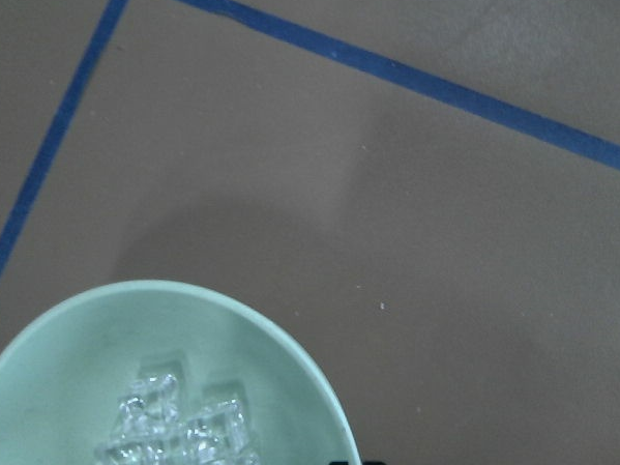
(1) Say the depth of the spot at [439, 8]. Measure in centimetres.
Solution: 22 cm
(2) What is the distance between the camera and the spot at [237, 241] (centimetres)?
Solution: 22 cm
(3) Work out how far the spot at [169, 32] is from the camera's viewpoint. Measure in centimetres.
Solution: 23 cm
